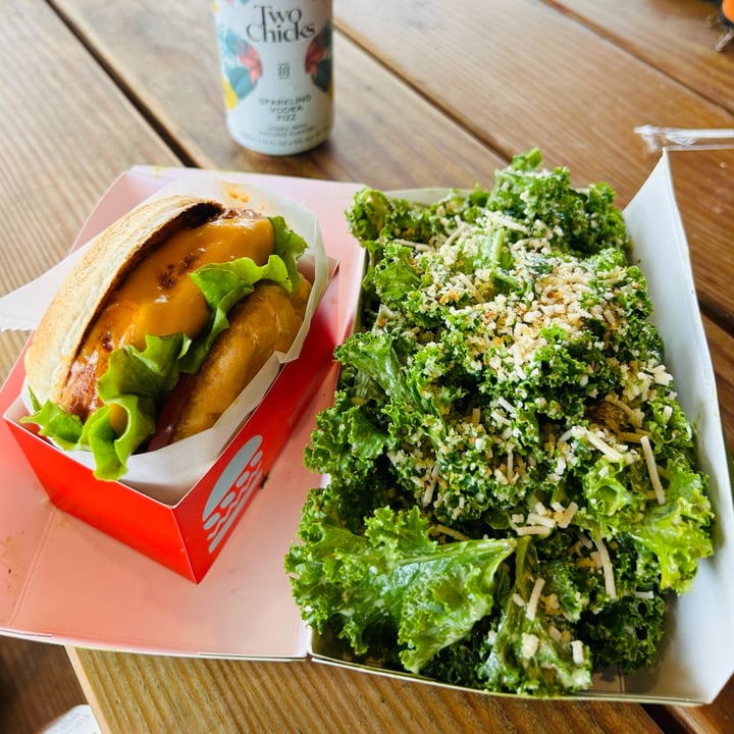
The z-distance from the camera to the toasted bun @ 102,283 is 39.3 centimeters.
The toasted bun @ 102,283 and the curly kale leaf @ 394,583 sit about 15.4 centimeters from each other.
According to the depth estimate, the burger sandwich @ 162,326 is 38.5 centimeters from the camera.
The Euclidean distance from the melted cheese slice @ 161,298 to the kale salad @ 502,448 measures 13.7 centimeters.
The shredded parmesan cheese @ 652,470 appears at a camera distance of 37.7 centimeters.
